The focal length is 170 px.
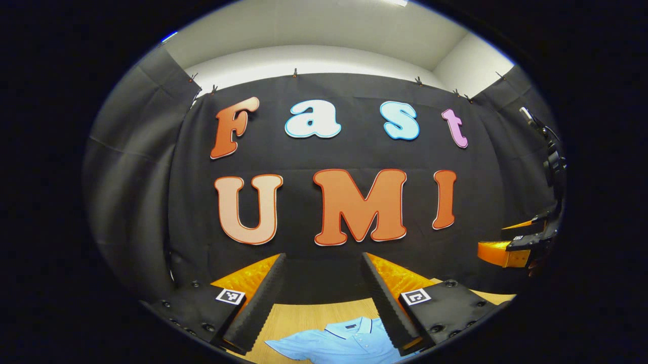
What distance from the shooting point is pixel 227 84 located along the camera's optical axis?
0.798 metres

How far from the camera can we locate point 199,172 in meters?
0.621

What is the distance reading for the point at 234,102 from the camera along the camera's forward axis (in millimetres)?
713

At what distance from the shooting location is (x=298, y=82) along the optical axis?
2.333 feet

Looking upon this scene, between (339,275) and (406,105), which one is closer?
(339,275)

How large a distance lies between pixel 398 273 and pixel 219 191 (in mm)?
695

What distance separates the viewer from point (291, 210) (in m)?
0.563

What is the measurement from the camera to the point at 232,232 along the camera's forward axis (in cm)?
55.3

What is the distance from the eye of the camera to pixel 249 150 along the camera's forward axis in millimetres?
626

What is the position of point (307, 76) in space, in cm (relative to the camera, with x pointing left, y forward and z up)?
(9.2, 71.8, 69.8)

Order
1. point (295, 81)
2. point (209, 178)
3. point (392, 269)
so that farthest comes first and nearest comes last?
1. point (295, 81)
2. point (209, 178)
3. point (392, 269)

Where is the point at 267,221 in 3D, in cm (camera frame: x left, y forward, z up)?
(20.5, 55.7, -15.1)

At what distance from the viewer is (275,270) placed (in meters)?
0.115

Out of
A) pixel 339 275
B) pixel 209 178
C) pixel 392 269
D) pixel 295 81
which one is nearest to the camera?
pixel 392 269

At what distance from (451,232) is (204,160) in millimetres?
1249

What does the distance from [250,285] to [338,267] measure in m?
0.543

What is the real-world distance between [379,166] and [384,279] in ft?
1.804

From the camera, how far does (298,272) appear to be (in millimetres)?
537

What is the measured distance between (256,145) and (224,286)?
65.2 centimetres

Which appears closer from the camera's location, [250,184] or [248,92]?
[250,184]

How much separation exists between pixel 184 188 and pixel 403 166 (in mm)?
1023

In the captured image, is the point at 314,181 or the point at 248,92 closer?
the point at 314,181

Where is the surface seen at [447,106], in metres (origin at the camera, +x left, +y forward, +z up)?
(-0.766, 0.662, 0.550)
